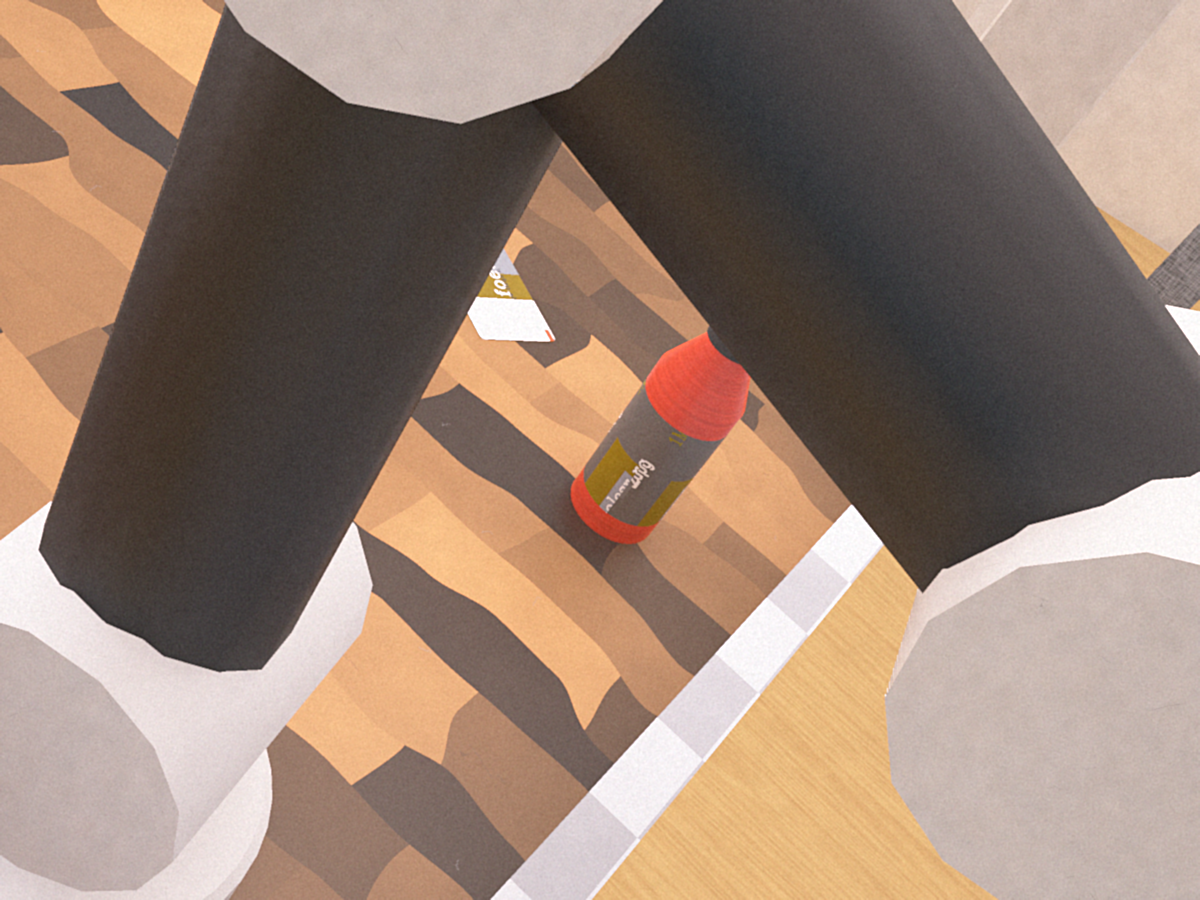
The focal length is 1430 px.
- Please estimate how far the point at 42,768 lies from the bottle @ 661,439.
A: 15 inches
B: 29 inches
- A
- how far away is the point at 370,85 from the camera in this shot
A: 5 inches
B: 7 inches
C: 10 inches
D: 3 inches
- C
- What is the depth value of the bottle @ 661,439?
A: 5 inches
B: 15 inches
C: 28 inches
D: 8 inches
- C
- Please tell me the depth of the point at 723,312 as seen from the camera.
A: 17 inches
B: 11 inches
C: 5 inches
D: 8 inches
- B
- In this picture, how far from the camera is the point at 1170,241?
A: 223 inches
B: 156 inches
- B
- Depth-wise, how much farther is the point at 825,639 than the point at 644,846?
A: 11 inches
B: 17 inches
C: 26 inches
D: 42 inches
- B
